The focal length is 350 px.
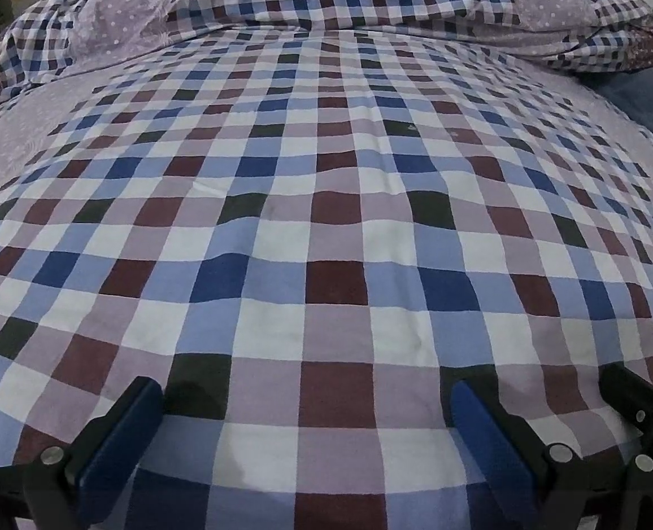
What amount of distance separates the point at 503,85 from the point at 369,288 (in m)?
0.417

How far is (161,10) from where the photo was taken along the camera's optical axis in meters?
0.433

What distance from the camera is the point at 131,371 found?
0.108 metres

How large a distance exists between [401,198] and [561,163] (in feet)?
0.604

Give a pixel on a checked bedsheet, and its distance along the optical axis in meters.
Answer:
[335,229], 0.161 meters

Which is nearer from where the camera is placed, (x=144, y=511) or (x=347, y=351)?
(x=144, y=511)

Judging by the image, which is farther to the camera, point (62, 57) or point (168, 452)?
point (62, 57)

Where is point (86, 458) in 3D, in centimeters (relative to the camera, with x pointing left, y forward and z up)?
(5.5, 5.7, -4.5)

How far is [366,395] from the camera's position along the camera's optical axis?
4.21 inches

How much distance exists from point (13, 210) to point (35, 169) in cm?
6.8

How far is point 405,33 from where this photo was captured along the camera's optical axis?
51.3 centimetres

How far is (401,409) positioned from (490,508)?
46 millimetres

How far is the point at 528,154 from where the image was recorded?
235 mm

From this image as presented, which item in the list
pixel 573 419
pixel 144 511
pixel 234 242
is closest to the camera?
pixel 144 511

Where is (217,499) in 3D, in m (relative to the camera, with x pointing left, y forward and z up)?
(0.030, 0.080, -0.067)

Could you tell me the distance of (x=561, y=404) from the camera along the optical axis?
104 millimetres

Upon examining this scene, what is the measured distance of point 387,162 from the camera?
20.7cm

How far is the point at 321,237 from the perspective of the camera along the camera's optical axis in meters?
0.157
